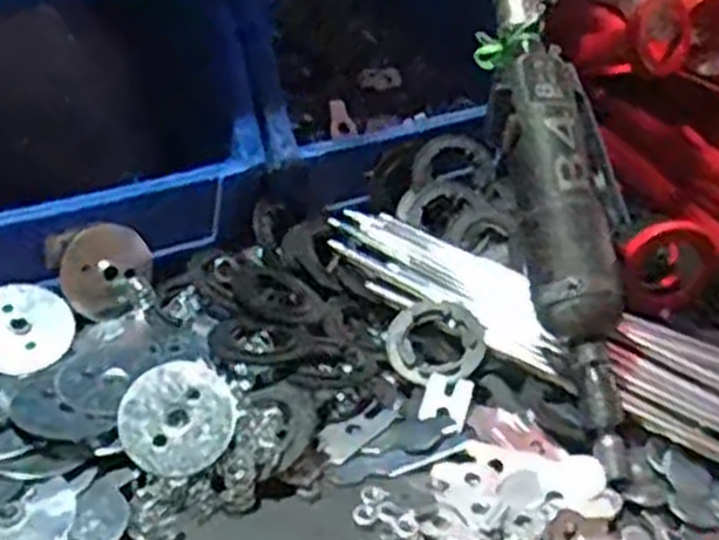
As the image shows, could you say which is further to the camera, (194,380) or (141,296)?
(141,296)

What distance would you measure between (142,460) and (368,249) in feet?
0.59

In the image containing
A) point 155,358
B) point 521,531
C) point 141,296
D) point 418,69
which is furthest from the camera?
point 418,69

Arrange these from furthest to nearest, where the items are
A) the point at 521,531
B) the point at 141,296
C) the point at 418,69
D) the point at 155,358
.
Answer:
the point at 418,69, the point at 141,296, the point at 155,358, the point at 521,531

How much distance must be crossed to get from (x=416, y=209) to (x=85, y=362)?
21.5cm

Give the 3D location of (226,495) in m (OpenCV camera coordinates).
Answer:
(-0.054, 0.091, 0.377)

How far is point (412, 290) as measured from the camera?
0.48 m

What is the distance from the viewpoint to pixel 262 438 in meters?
0.39

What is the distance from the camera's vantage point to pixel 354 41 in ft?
2.08

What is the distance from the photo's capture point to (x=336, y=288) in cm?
48.9

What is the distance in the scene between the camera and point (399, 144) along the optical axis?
54.3 cm

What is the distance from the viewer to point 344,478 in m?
0.40

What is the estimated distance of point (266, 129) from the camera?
0.49 meters

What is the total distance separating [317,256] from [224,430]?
14.4 cm

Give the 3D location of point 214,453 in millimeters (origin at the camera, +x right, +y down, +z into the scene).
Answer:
(-60, 75, 383)

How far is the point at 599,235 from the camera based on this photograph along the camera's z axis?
1.389 feet

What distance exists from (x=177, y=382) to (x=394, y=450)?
3.90 inches

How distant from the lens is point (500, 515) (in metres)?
0.38

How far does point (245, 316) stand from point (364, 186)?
12.7cm

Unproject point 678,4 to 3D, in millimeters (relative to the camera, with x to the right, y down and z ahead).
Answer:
(205, -171, 592)

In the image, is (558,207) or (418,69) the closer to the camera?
(558,207)

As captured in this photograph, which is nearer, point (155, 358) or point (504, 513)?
point (504, 513)

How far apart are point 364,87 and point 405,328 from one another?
233 millimetres
